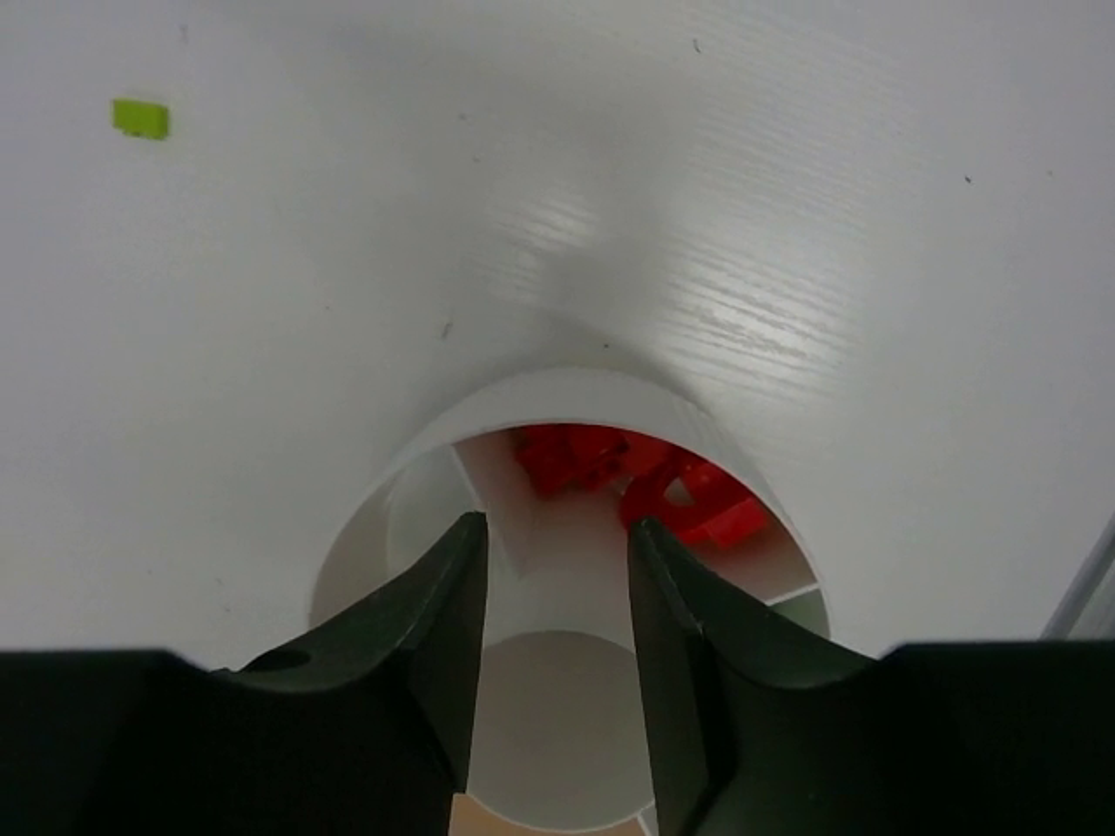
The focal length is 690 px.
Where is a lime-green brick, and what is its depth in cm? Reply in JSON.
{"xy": [145, 121], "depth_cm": 23.8}
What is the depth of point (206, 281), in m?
0.26
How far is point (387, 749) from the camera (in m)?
0.06
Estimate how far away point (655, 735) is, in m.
0.11
